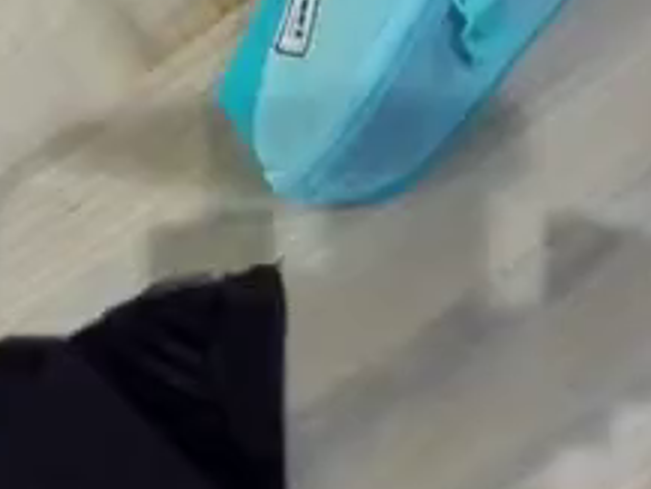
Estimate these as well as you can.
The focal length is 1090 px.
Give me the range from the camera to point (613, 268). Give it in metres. approx. 0.416 m
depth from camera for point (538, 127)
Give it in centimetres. approx. 41.3 cm
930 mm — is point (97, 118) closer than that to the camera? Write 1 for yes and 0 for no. 1
